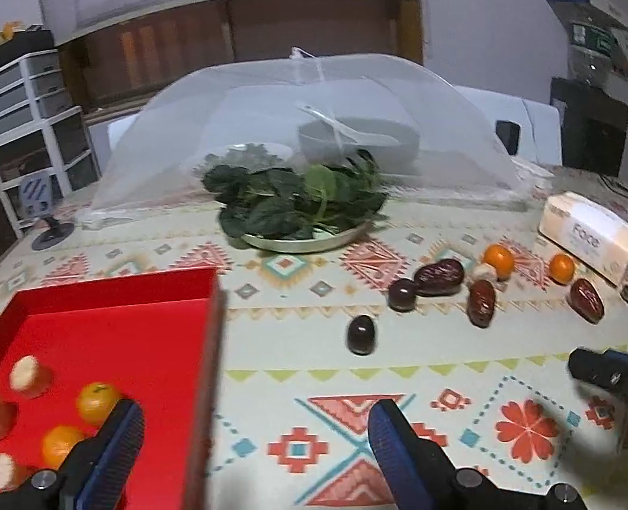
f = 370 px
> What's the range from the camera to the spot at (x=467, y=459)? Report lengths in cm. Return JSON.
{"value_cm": 19.1}
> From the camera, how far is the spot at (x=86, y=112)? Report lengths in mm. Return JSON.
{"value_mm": 1346}
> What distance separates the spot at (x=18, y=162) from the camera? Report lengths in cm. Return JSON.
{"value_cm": 113.0}
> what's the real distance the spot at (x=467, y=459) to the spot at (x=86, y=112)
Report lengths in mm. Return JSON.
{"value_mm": 1796}
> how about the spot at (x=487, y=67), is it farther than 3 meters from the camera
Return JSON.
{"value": false}
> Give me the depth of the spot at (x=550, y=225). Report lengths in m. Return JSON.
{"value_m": 0.408}
